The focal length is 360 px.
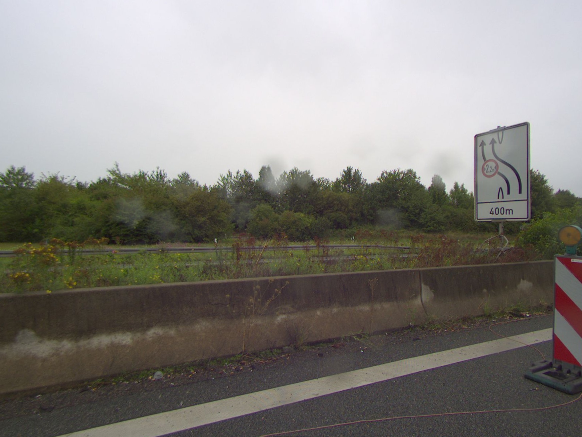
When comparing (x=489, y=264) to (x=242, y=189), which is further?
(x=242, y=189)

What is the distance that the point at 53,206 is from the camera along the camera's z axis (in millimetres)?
35269

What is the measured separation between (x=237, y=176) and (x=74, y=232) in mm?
36925

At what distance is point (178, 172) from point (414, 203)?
150 ft

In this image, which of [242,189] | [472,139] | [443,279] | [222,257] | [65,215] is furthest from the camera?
[242,189]

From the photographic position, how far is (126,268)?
3.94 meters

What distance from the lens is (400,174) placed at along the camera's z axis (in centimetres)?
6455

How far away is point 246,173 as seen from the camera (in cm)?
6760

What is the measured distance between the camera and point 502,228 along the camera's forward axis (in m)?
60.2

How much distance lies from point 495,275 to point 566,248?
8.51 feet

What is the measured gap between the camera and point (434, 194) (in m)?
65.0

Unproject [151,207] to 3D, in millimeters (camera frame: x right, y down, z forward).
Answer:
(-12761, -945, 32658)

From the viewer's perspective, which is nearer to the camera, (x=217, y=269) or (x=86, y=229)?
(x=217, y=269)

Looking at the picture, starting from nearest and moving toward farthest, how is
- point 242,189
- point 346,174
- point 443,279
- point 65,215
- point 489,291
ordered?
1. point 443,279
2. point 489,291
3. point 65,215
4. point 242,189
5. point 346,174

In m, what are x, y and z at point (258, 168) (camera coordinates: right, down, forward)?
(-6.29, -9.08, 68.11)

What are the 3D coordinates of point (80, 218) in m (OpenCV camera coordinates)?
(-20.51, -0.03, 34.58)

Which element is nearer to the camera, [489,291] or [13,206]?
[489,291]

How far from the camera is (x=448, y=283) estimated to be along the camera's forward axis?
19.0ft

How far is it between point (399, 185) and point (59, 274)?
66.2 metres

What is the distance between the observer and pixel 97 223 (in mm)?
31830

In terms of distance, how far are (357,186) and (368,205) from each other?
13.1 ft

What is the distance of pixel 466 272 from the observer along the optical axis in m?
6.01

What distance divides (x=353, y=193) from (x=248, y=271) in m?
61.7
